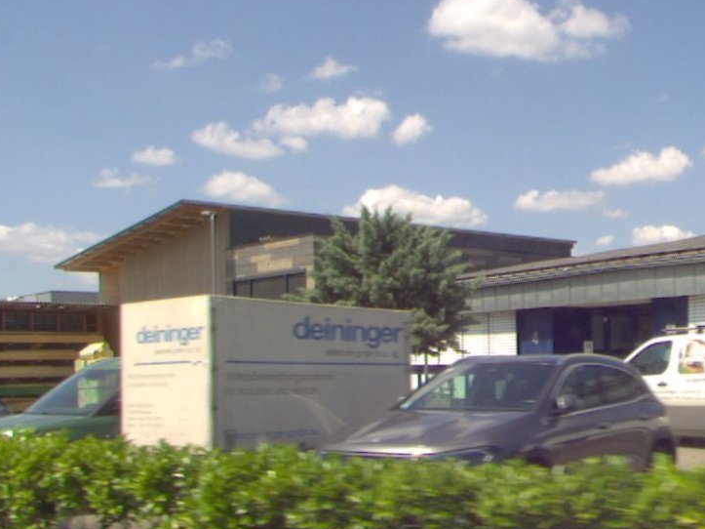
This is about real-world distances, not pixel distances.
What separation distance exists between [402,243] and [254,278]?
86.8 ft

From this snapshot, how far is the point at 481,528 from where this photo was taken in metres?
5.28

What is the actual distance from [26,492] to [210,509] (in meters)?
2.26

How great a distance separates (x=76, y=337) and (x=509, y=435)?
53.2 meters

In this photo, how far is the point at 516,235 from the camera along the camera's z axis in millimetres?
58291

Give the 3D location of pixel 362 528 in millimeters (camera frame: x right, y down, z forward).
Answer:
(55, 1530, 5784)

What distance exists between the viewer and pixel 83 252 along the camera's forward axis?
5641cm

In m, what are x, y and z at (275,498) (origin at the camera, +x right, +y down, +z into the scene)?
(-0.48, 1.43, 6.22)

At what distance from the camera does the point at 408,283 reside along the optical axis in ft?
65.1

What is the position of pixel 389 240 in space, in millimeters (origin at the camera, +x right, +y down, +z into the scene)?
(807, -479, 20395)

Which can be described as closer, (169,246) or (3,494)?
(3,494)

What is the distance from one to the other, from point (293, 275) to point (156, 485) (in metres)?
36.3

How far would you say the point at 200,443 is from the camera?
8.89 metres

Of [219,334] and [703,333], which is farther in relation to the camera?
[703,333]

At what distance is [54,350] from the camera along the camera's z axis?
187 ft

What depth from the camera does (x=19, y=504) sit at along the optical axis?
8461mm

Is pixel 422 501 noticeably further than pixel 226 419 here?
No

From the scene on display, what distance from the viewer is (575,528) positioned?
4872 millimetres

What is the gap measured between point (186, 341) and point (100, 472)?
1611mm

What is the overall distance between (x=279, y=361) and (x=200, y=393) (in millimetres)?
812

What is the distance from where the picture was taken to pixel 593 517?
463 centimetres

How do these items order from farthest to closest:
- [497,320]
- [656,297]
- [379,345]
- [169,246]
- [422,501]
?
[169,246] > [497,320] > [656,297] > [379,345] > [422,501]

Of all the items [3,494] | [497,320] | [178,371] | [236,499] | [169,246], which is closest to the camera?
[236,499]
